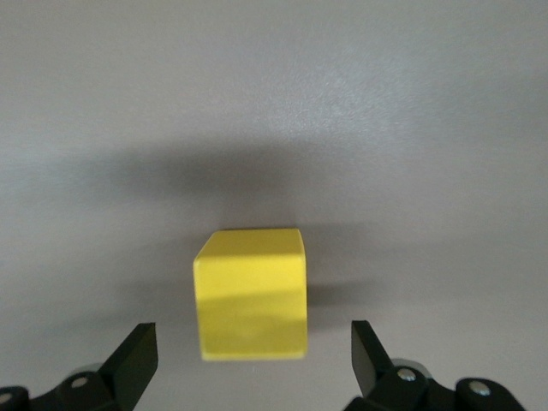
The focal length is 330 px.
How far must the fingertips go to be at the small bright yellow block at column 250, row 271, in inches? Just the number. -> 1.4
